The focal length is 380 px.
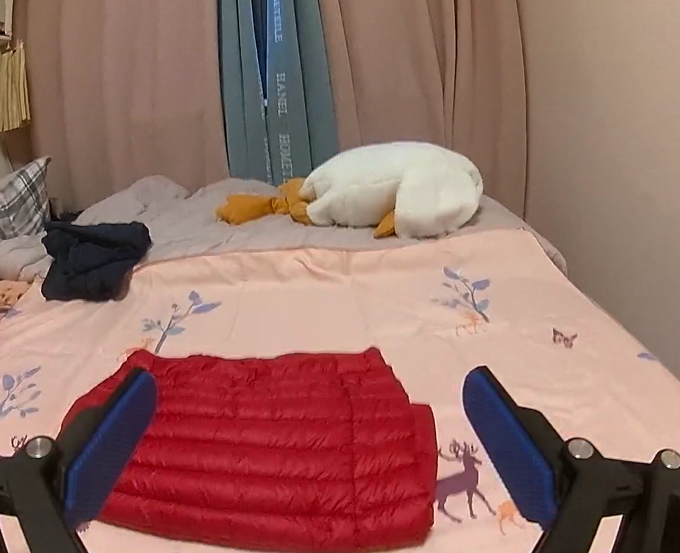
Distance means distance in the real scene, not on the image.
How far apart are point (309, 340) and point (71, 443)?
58.7 centimetres

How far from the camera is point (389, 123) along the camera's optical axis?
1.45 meters

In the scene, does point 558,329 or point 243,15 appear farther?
point 243,15

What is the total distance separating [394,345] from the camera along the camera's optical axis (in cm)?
61.9

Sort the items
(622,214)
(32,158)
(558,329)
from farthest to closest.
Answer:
(32,158)
(622,214)
(558,329)

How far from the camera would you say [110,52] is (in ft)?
3.94

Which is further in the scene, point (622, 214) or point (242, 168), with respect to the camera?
point (242, 168)

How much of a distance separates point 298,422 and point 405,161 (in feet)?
2.42

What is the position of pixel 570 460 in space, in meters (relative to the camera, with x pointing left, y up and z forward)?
(-0.053, -0.041, 0.066)

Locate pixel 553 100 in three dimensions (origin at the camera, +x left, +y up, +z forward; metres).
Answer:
(-0.873, 0.687, 1.212)

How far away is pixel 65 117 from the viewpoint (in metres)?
1.27

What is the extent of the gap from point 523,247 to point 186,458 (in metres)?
0.84

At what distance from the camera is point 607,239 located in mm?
1049

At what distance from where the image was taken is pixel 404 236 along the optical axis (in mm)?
928

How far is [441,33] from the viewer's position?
1.28m

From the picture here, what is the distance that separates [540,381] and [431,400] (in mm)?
175

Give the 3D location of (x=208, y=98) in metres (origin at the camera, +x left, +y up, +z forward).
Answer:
(0.529, 0.724, 1.348)

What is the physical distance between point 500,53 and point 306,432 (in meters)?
1.63

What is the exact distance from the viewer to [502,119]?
142.6cm

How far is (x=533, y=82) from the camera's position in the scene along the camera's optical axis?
1320mm

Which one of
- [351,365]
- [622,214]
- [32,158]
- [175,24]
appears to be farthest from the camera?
[32,158]

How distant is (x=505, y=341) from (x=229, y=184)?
121.7 centimetres

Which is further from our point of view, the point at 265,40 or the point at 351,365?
the point at 265,40
